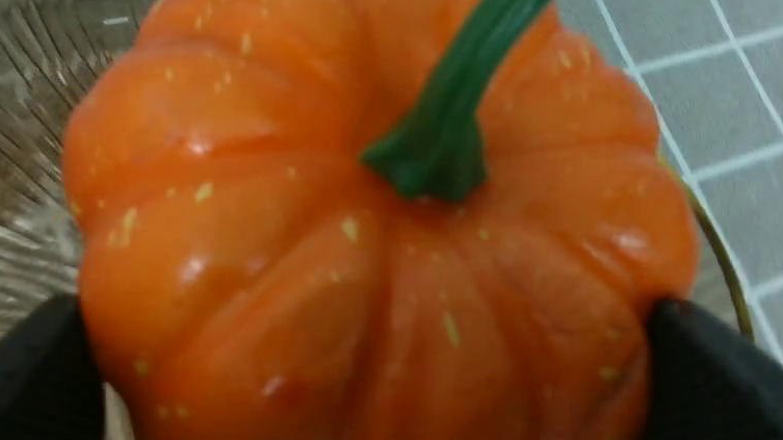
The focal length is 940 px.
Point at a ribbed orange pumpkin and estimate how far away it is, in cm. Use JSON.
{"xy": [368, 207], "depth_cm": 9.9}
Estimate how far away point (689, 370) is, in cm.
10.1
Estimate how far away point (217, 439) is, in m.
0.088
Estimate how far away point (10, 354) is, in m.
0.099
